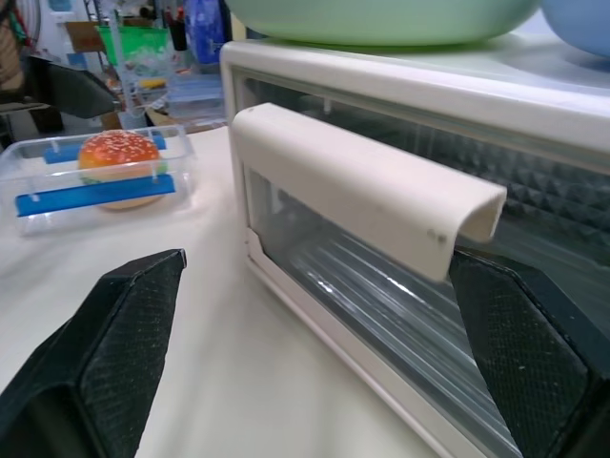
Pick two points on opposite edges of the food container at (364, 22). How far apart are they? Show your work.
Real size ≈ 14.4 cm
Opposite edges: (243, 22), (520, 22)
Size in the image = 520 - 243 = 277 px
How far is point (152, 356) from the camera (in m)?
0.080
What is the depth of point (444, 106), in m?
0.125
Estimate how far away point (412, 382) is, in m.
0.199
